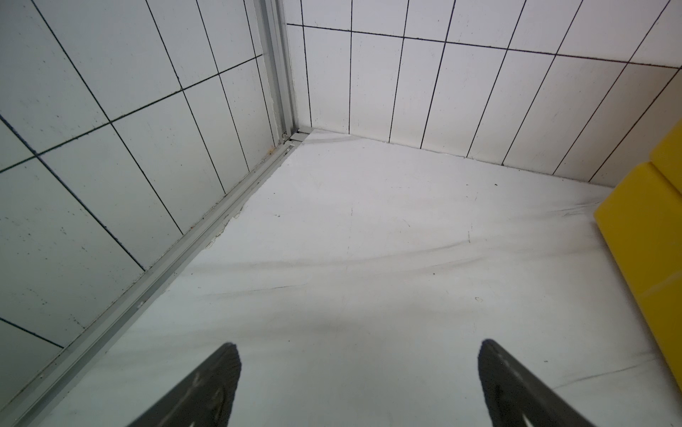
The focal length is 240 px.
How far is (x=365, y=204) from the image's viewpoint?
29.0 cm

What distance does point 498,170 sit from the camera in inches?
13.90

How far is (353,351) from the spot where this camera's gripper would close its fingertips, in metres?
0.094

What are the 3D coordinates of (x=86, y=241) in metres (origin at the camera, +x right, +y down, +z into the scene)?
(-0.242, 0.023, 0.219)

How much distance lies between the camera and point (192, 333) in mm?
183

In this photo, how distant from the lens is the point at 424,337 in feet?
0.609

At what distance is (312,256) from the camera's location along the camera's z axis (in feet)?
0.770

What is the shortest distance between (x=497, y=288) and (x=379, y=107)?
31.1 cm

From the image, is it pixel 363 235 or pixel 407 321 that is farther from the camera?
pixel 363 235

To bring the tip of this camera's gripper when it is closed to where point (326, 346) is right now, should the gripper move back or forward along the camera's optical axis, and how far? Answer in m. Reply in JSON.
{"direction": "forward", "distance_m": 0.084}

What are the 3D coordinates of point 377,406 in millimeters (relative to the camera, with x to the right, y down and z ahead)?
(17, 117, 156)

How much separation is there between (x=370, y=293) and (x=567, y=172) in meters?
0.381

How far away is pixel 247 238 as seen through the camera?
250 mm

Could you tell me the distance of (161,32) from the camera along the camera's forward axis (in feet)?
0.792

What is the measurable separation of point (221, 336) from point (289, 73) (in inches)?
15.45

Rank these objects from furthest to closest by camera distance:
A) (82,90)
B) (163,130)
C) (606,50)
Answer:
(606,50) > (163,130) > (82,90)

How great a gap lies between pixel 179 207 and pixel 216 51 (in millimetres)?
193

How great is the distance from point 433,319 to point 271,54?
1.401ft

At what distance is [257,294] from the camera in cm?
20.6

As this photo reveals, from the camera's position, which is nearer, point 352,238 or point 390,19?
point 352,238

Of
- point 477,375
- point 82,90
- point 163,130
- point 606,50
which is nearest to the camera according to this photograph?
point 477,375

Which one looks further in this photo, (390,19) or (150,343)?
(390,19)

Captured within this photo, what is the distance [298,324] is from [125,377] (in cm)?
11.7

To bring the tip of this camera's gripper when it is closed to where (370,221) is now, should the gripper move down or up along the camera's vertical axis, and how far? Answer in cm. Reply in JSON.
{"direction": "up", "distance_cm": 4.3}

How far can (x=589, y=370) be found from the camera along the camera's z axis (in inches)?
6.78

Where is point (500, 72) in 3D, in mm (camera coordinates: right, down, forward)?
(206, -183, 332)

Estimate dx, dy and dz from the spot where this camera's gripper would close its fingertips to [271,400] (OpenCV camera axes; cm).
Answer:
(-5.3, 6.3, 6.1)
